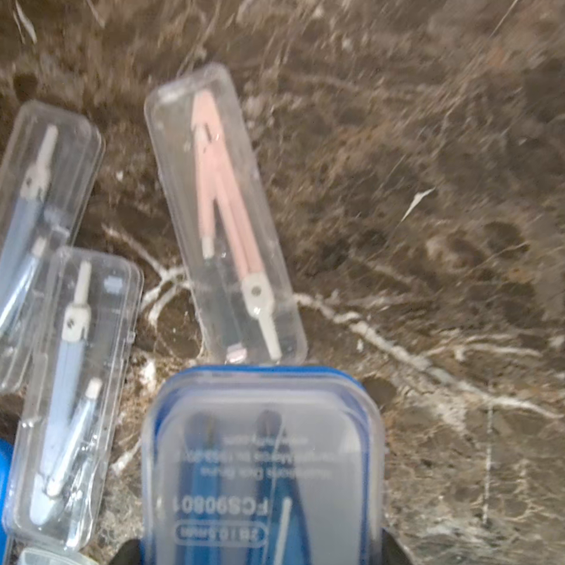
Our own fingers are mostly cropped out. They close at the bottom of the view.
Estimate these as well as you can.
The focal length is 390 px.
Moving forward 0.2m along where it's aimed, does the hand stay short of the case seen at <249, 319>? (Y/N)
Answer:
N
